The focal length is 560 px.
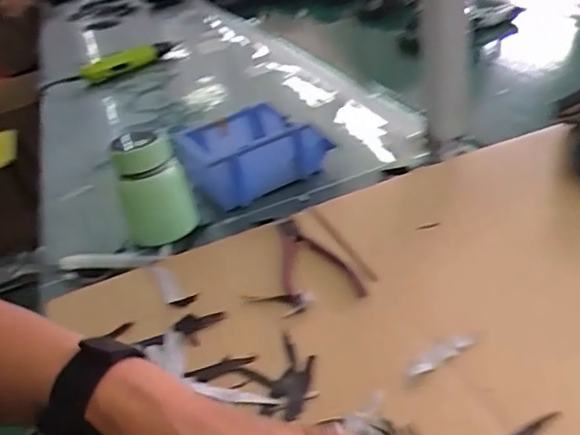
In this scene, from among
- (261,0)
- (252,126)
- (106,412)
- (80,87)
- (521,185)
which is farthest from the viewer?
(261,0)

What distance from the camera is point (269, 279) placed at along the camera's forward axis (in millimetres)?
534

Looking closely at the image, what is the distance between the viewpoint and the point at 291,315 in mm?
492

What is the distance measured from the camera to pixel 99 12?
1838 mm

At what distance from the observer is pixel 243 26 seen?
5.585ft

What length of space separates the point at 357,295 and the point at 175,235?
239 millimetres

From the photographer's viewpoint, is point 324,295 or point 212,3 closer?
point 324,295

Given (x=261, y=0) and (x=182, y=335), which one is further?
(x=261, y=0)

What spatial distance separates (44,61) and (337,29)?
4.204 ft

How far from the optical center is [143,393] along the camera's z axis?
11.20 inches

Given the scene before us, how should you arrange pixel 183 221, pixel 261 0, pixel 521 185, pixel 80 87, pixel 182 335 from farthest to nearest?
pixel 261 0
pixel 80 87
pixel 183 221
pixel 521 185
pixel 182 335

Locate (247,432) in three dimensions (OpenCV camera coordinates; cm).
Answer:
(-2.1, 10.7, 27.9)

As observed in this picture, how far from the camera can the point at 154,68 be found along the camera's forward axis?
1244mm

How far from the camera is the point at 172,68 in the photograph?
120.0 cm

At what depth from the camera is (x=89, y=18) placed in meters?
1.827

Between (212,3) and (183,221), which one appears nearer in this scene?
(183,221)

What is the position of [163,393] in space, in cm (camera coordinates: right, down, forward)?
(-6.5, 9.1, 28.9)

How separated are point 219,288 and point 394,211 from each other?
0.654 ft

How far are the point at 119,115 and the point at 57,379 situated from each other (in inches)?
35.80

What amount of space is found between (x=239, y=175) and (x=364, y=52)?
85.7 centimetres

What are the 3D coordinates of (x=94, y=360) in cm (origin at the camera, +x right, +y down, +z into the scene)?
(-10.5, 7.6, 29.8)

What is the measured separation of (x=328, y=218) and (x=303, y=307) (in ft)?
0.484

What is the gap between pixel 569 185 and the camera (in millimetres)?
580
